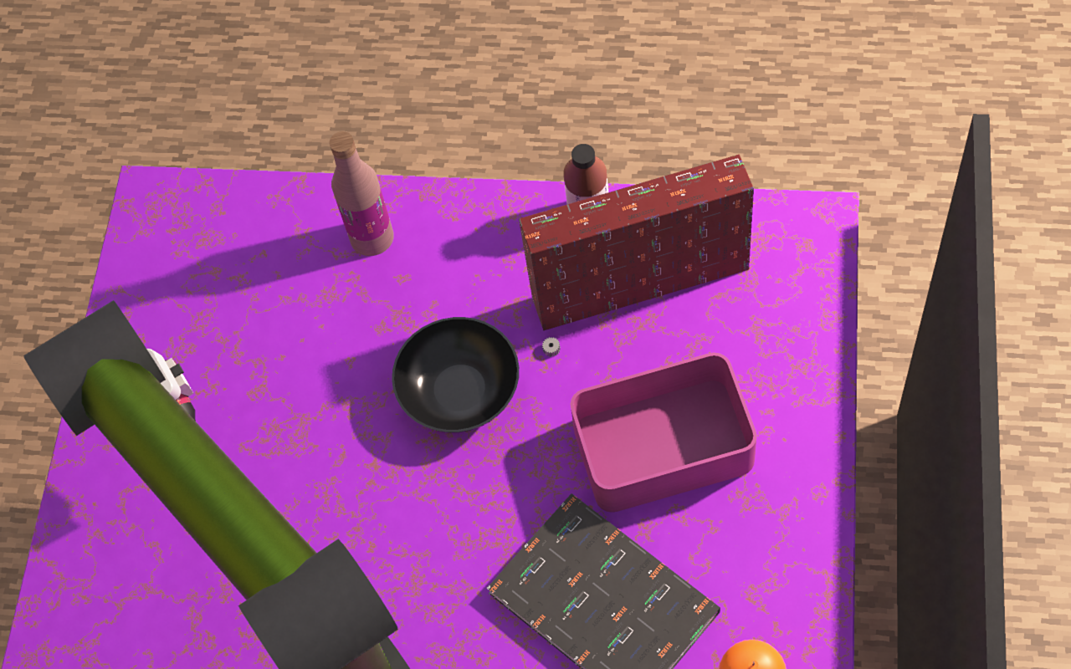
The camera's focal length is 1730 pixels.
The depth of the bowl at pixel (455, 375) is 7.3 ft.
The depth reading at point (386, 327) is 7.5 ft.
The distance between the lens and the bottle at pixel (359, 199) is 7.2 ft.
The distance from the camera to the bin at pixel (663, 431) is 7.1 ft.
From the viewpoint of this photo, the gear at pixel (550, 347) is 7.3 ft away.
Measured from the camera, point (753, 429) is 6.8 ft away.
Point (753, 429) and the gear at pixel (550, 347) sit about 1.0 ft from each other.
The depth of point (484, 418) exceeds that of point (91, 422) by 1.3 ft.
